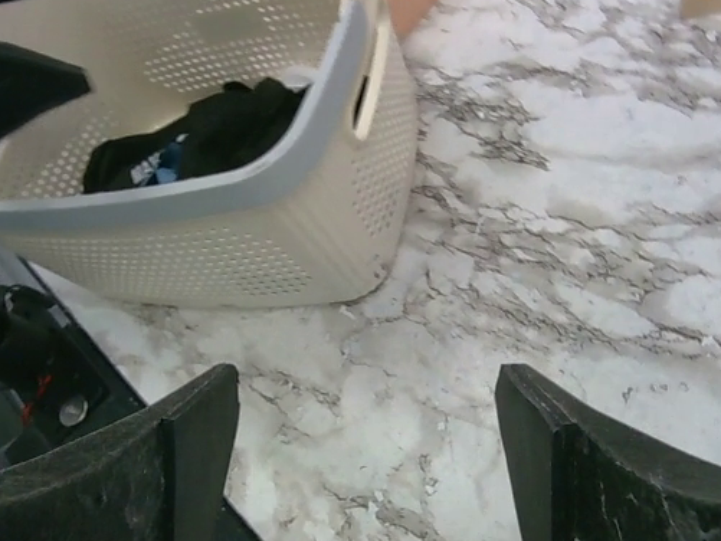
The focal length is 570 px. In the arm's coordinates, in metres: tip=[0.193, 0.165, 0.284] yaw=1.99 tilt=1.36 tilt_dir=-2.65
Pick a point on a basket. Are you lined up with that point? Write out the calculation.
Basket: at (291, 229)
Going straight down, the gripper lands at: (506, 504)
Offset right in the picture ≈ -0.103 m
Offset up in the picture ≈ 0.157 m
Picture right, in the arm's axes = (cos(yaw), sin(yaw)) = (cos(1.99), sin(1.99)) = (-0.407, 0.913)
Picture up, in the arm's axes = (-sin(yaw), cos(yaw)) = (-0.913, -0.407)
Move = offset right × picture right + offset up × picture up = -0.103 × (-0.407, 0.913) + 0.157 × (-0.913, -0.407) = (-0.101, -0.158) m
Goal = tip + move = (0.193, 0.165) + (-0.101, -0.158) = (0.092, 0.007) m
Distance to move = √((-0.101)² + (-0.158)²) = 0.188 m
Lined up (within 0.02 m)? 0.188 ≥ 0.02, so no
